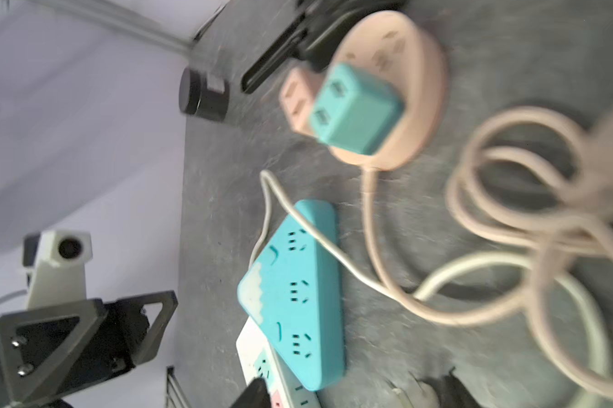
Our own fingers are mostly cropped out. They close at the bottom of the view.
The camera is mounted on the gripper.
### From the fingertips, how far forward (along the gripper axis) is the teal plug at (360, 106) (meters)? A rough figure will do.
~0.12 meters

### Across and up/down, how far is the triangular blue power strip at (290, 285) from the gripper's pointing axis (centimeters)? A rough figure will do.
5 centimeters left, 8 centimeters down

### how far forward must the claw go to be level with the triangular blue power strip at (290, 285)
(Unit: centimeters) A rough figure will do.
~16 centimeters

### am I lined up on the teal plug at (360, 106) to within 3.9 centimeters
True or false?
false

